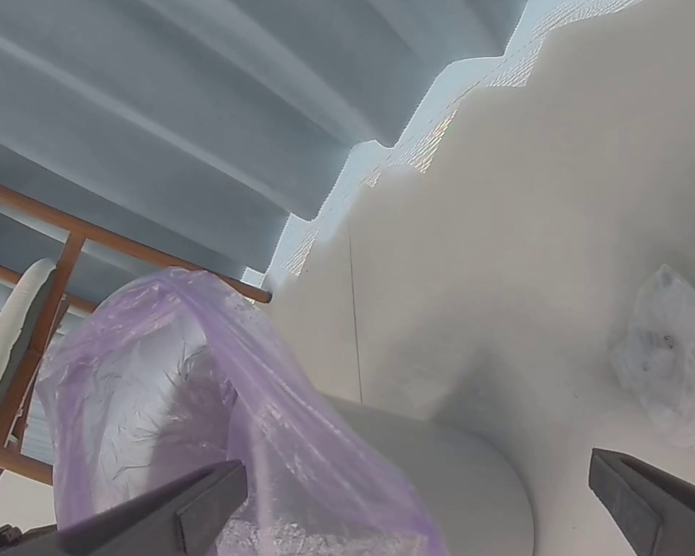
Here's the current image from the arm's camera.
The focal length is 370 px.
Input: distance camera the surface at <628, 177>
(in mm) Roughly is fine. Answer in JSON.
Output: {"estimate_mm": 287}
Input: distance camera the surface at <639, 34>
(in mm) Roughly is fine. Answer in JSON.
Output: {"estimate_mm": 323}
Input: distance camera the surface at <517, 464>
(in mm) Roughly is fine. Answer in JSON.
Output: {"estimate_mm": 275}
